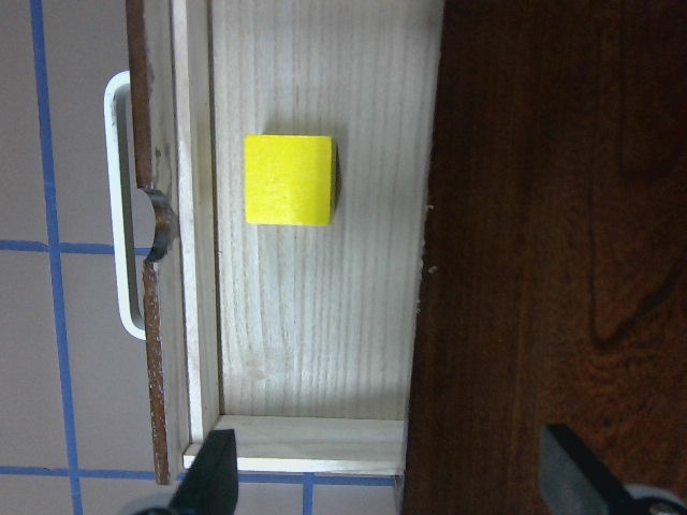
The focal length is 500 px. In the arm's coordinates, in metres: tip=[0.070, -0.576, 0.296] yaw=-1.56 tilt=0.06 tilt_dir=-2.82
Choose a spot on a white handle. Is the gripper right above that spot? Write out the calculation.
White handle: pixel (118, 86)
Where the gripper would land: (361, 296)
Error right in the picture: about -0.140 m
Error up in the picture: about 0.137 m
Picture right, in the arm's axes = (cos(yaw), sin(yaw)) = (cos(-1.56), sin(-1.56)) = (0.011, -1.000)
Picture up, in the arm's axes = (-sin(yaw), cos(yaw)) = (1.000, 0.011)
Move = error right * picture right + error up * picture up = -0.140 * (0.011, -1.000) + 0.137 * (1.000, 0.011) = (0.135, 0.142) m
New position = tip + move = (0.070, -0.576) + (0.135, 0.142) = (0.205, -0.434) m
Length of the move = sqrt(0.135^2 + 0.142^2) = 0.196 m
Lined up (within 0.02 m)? 0.196 >= 0.02, so no
